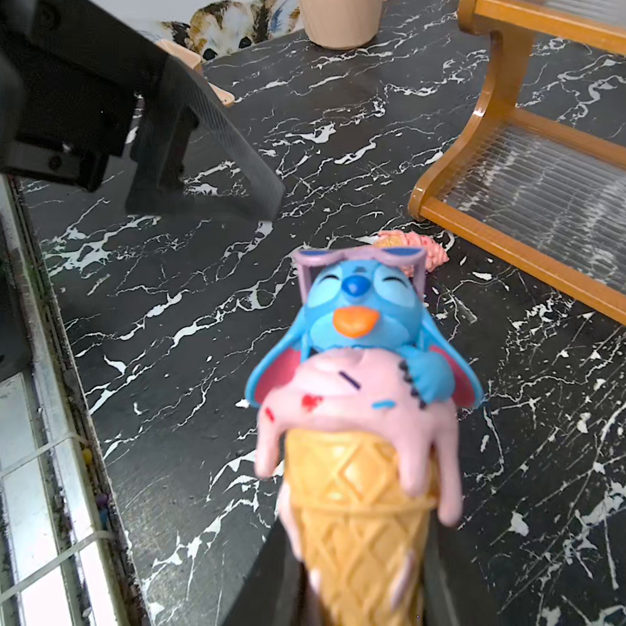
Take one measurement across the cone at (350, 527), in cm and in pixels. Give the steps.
Physical size: about 2.2 cm
Endpoints: (298, 527), (427, 527)
Size in the image = 427 - 298 = 129 px
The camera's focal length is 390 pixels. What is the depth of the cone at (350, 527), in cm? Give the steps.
Depth = focal length * physical size / size in the image = 390 * 2.2 / 129 = 6.7 cm
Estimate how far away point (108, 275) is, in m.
0.333
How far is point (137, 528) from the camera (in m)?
0.227
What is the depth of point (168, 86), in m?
0.161
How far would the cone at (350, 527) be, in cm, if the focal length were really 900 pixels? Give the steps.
Depth = focal length * physical size / size in the image = 900 * 2.2 / 129 = 15.3 cm
